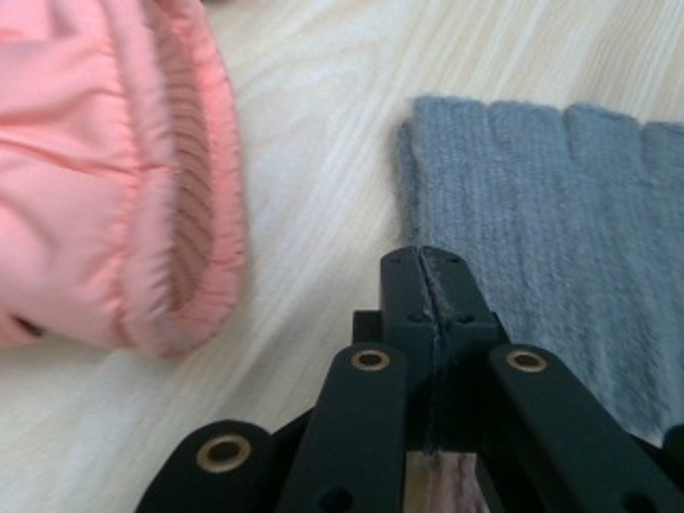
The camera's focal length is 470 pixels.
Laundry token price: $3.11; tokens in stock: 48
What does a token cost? $3.11
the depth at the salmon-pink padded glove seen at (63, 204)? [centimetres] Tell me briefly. It's 8.5 cm away.
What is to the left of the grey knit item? A pink padded fabric item is to the left of the grey knit item.
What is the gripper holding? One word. Nothing
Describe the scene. A black gripper with its fingers closed reaches over a pale wood-grain surface. A puffy pink fabric item with a ribbed lining lies on the left, and a grey ribbed knit item lies on the right.
